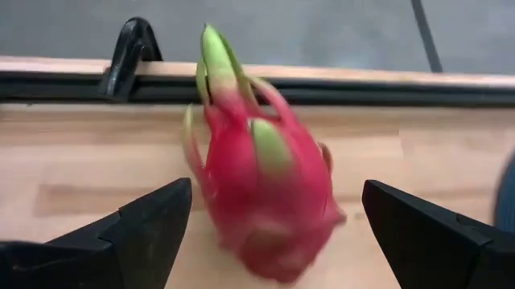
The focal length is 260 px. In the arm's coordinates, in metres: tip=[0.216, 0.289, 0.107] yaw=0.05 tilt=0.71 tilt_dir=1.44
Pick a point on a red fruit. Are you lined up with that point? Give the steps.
Red fruit: pixel (263, 177)
Going straight down, the gripper lands at: (259, 210)
Offset right in the image ≈ 0.001 m
Offset up in the image ≈ 0.020 m
Image right, in the arm's axes = (cos(yaw), sin(yaw)) = (cos(0.05), sin(0.05)) = (0.999, 0.050)
Image up, in the arm's axes = (-sin(yaw), cos(yaw)) = (-0.050, 0.999)
Move = offset right × image right + offset up × image up = 0.001 × (0.999, 0.050) + 0.020 × (-0.050, 0.999) = (0.000, 0.020) m
Goal = tip + move = (0.216, 0.289) + (0.000, 0.020) = (0.216, 0.309) m
Length of the move = √(0.000² + 0.020²) = 0.02000 m
Lined up (within 0.02 m)? 0.02000 ≥ 0.02, so no
